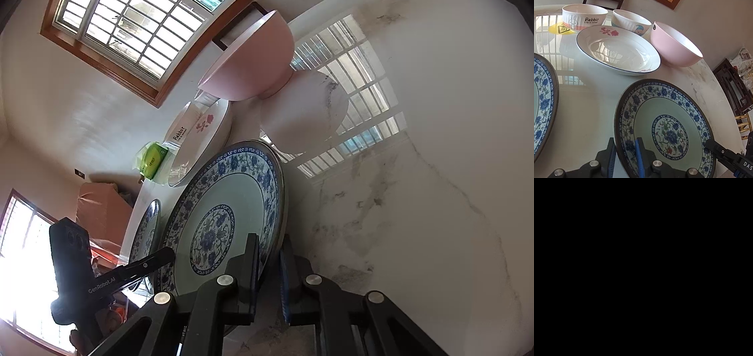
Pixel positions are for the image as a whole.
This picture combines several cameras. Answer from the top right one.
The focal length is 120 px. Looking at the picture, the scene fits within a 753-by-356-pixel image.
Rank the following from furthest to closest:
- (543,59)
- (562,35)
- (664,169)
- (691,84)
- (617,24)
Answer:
1. (691,84)
2. (617,24)
3. (562,35)
4. (543,59)
5. (664,169)

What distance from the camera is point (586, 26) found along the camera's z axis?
211 mm

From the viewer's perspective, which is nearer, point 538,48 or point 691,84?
point 538,48

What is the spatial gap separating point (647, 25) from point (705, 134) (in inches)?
11.06

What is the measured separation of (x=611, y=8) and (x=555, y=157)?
115.8 cm

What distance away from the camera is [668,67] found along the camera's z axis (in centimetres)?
30.6

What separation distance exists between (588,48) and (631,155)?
20.7cm

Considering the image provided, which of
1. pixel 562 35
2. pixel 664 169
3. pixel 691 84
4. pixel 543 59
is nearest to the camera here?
pixel 664 169

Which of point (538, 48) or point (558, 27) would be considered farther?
point (558, 27)

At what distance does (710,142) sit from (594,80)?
22.4 cm

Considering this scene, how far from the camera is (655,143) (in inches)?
5.66

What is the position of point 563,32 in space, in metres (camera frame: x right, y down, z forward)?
(-0.180, -0.148, 0.212)

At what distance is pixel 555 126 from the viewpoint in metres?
0.098

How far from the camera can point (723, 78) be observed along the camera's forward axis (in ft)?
5.735

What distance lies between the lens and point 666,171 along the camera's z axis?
0.063 m

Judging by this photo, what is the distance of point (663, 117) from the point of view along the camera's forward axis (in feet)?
0.588

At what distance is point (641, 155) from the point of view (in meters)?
0.083

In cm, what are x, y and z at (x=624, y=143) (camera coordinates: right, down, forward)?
(-1.8, 5.5, 11.0)

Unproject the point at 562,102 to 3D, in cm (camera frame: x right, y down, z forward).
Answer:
(-9.9, 1.3, 12.0)

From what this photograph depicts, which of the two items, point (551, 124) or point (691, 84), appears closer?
point (551, 124)

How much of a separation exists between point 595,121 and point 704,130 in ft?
0.656

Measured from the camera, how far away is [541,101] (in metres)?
0.099

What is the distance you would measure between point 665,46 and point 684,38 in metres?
0.133
